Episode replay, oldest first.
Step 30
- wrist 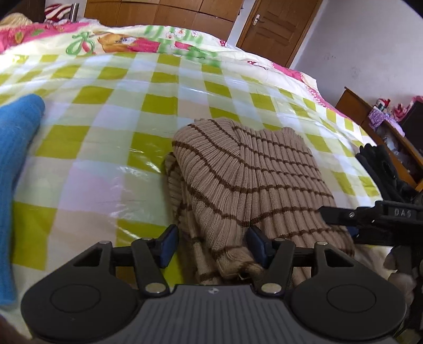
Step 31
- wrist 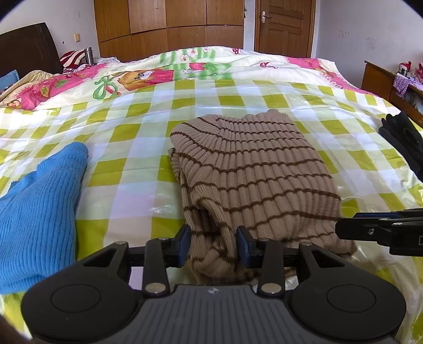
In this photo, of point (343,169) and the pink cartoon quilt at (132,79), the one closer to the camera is point (343,169).
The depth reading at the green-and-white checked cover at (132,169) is 27.2 centimetres.
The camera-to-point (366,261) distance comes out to 16.8 centimetres.
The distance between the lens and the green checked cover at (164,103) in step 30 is 28.3 centimetres.
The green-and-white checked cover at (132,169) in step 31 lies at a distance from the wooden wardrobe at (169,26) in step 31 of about 213.2 centimetres.
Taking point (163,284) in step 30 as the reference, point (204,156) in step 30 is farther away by 10.3 centimetres.
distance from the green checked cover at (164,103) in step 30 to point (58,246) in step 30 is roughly 24.8 centimetres
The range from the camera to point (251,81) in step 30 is 46.6 centimetres.
